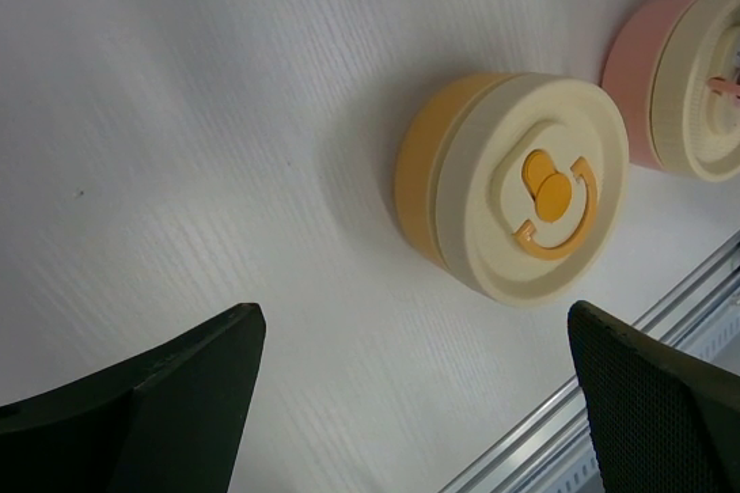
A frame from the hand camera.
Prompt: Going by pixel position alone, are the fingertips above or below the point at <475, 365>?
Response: In the shot, the fingertips are above the point at <475, 365>.

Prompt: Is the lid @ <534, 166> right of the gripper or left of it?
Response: The answer is right.

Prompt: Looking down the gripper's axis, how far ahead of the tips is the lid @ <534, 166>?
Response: Estimated 4.1 inches.

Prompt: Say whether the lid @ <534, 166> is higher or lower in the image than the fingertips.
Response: In the image, the lid @ <534, 166> appears higher than the fingertips.

